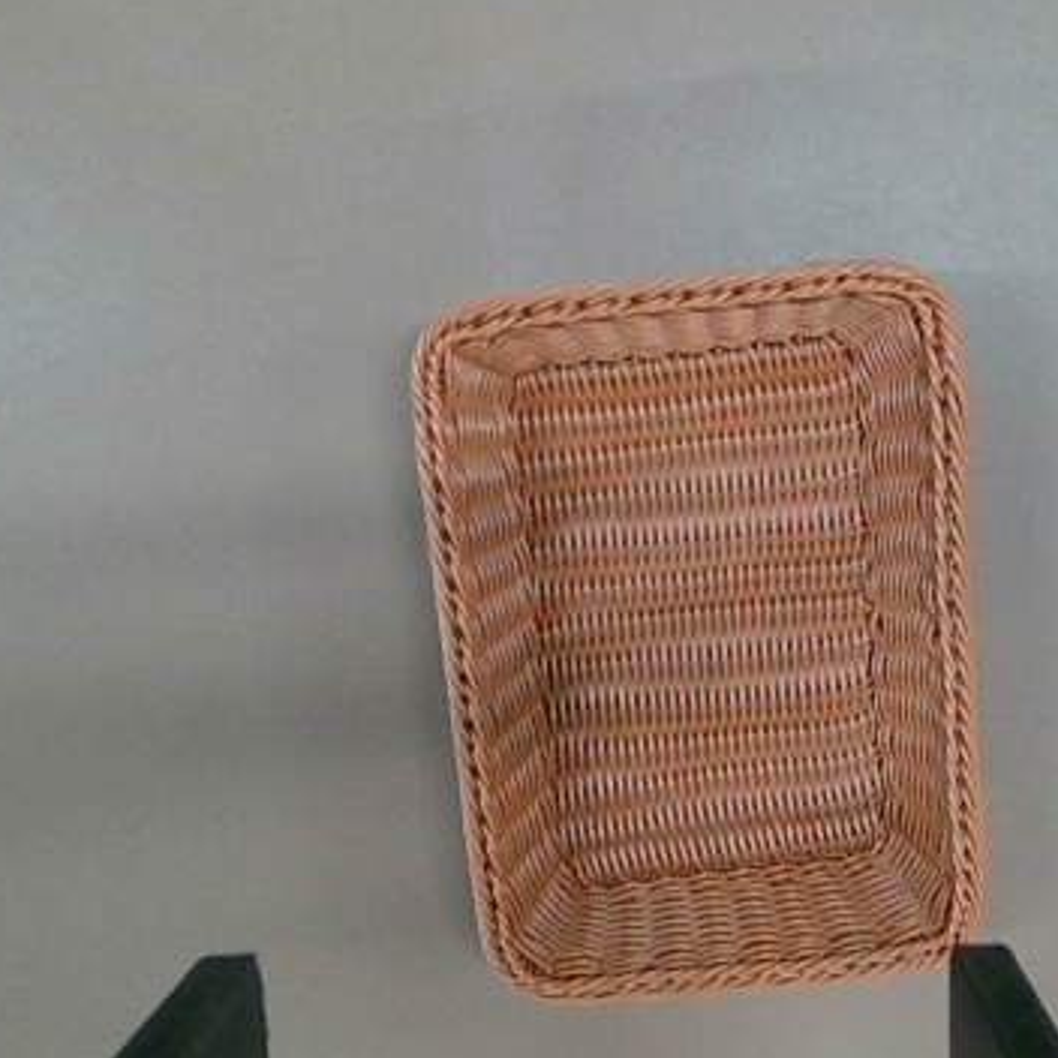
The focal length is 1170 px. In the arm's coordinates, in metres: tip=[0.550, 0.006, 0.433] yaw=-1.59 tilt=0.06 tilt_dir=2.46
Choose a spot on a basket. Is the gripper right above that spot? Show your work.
Basket: at (695, 482)
Spot straight below the gripper: (688, 524)
Gap right in the image ~ 0.005 m
Gap up in the image ~ 0.021 m
Image right, in the arm's axes = (cos(yaw), sin(yaw)) = (cos(-1.59), sin(-1.59)) = (-0.019, -1.000)
Image up, in the arm's axes = (-sin(yaw), cos(yaw)) = (1.000, -0.019)
Move = gap right * image right + gap up * image up = 0.005 * (-0.019, -1.000) + 0.021 * (1.000, -0.019) = (0.021, -0.005) m
Goal = tip + move = (0.550, 0.006) + (0.021, -0.005) = (0.571, 0.001) m
Length of the move = sqrt(0.021**2 + (-0.005)**2) = 0.022 m
Lined up (within 0.02 m)? 0.022 >= 0.02, so no
